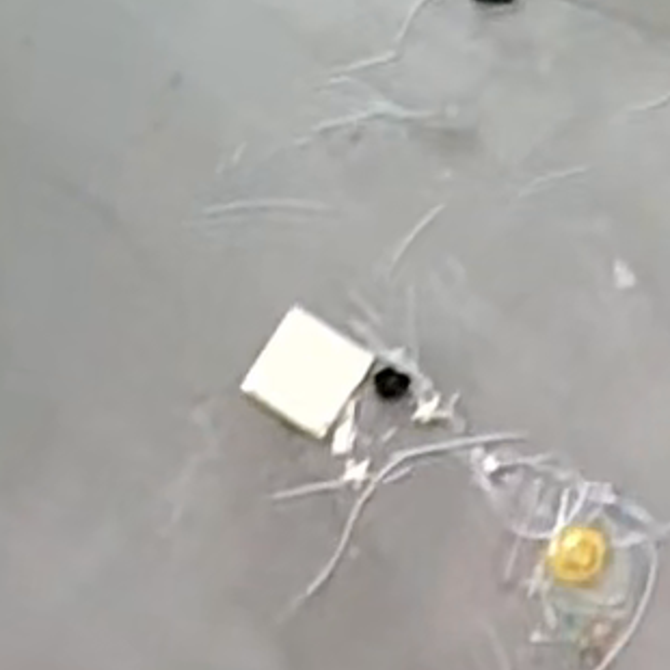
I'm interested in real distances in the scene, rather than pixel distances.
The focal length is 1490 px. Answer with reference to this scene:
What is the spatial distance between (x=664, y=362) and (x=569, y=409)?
38 mm

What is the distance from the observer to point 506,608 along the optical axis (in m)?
0.530

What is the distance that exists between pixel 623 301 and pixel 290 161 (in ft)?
0.423

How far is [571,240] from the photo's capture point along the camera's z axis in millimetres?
535

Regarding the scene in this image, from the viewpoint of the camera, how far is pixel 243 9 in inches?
21.11

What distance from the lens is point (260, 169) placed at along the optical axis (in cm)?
53.8

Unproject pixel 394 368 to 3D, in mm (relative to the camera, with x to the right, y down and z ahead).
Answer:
(21, 12, 530)

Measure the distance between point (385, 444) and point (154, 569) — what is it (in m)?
0.094

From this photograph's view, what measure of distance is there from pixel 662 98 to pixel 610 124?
0.021 m

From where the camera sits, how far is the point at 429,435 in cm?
53.3

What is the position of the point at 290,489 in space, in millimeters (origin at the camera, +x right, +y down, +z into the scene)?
(-16, 55, 531)

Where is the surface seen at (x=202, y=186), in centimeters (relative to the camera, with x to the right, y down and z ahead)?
(-4.8, -5.3, 54.0)

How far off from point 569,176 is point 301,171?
3.77 inches

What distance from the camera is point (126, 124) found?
1.777 feet

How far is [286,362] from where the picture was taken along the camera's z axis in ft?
1.745

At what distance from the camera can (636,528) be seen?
1.739ft

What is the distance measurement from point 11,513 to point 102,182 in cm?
12.4

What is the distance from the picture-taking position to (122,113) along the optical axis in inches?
21.33
